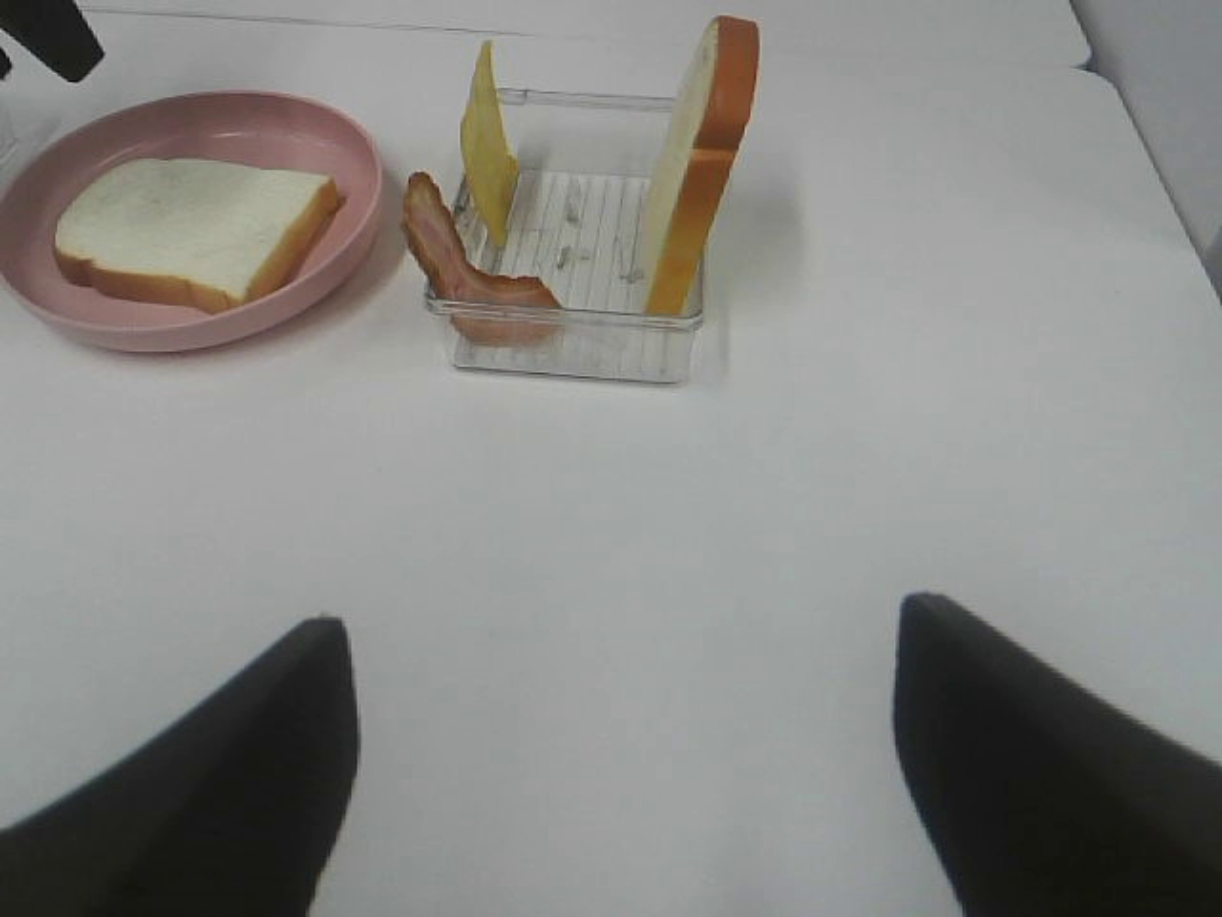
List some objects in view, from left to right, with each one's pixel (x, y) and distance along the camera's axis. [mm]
1. bread slice: [209, 235], 505 mm
2. pink plate: [264, 128], 592 mm
3. bacon strip: [430, 230], 441 mm
4. yellow cheese slice: [491, 169], 531 mm
5. bread slice: [713, 107], 414 mm

